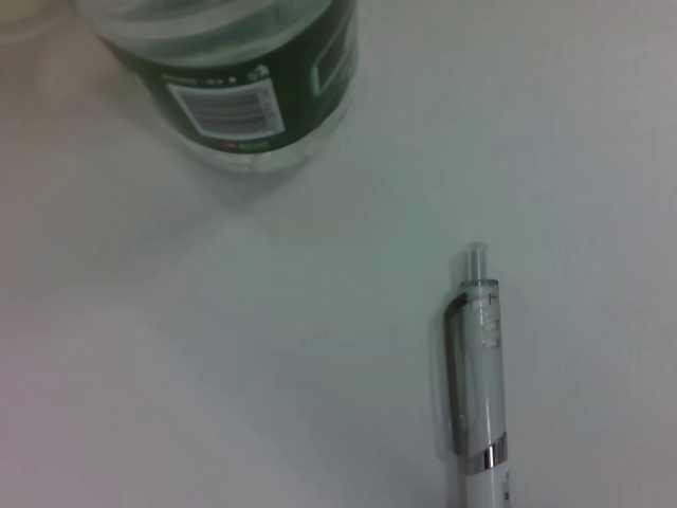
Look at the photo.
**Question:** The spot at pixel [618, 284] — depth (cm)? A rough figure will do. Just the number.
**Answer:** 19

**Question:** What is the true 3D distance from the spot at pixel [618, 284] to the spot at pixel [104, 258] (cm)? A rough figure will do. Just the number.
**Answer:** 15

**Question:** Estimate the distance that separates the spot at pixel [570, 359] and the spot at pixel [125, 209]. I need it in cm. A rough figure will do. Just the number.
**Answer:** 14

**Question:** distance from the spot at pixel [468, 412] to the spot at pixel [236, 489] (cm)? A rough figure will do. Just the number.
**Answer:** 7

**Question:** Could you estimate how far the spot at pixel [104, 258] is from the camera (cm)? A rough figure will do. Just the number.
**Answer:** 20

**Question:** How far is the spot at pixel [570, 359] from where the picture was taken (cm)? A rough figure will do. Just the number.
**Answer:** 19

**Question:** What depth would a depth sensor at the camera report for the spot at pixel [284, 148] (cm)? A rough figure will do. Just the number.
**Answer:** 17

